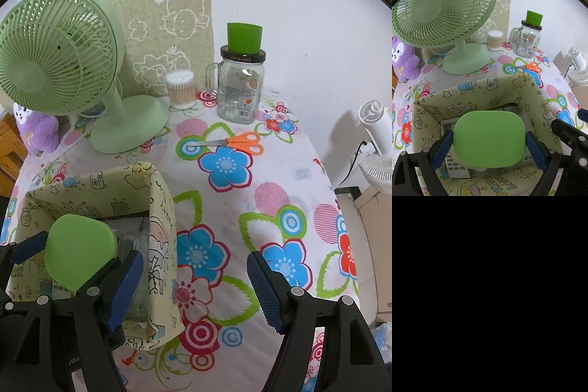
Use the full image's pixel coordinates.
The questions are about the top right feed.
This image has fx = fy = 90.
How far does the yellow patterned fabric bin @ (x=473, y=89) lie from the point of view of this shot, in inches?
The camera is 5.1 in from the yellow patterned fabric bin @ (x=473, y=89).
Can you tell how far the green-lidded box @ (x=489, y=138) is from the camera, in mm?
The camera is 99 mm from the green-lidded box @ (x=489, y=138).
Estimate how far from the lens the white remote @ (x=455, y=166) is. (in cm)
Around 12.6 cm.
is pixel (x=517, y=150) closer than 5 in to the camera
yes
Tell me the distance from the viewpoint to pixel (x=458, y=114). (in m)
0.168 m.
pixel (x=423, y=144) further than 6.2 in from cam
no
